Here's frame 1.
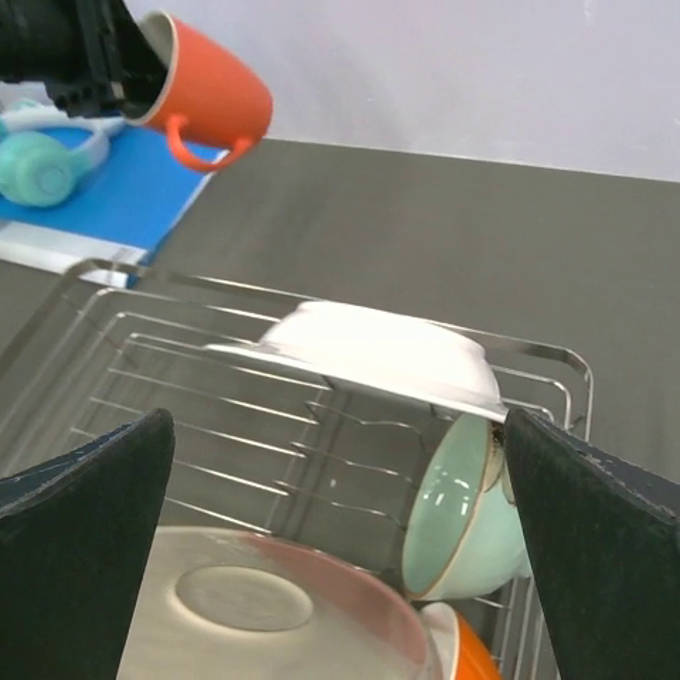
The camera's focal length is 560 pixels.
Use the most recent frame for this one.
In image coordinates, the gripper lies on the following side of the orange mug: right.
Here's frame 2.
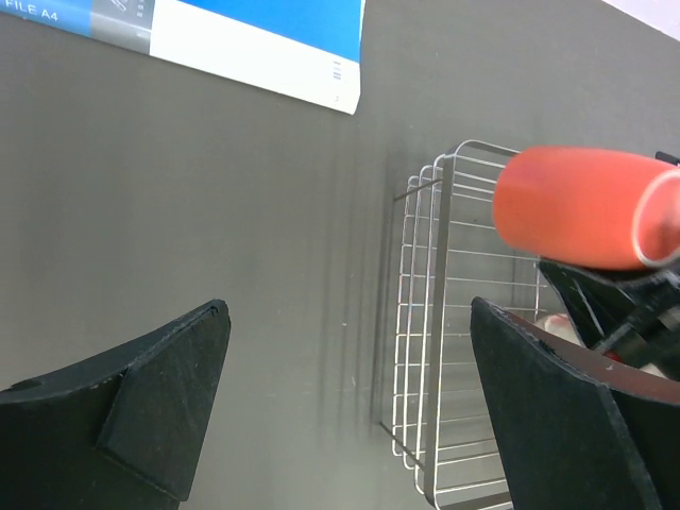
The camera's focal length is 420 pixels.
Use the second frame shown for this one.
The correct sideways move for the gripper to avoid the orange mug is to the left.
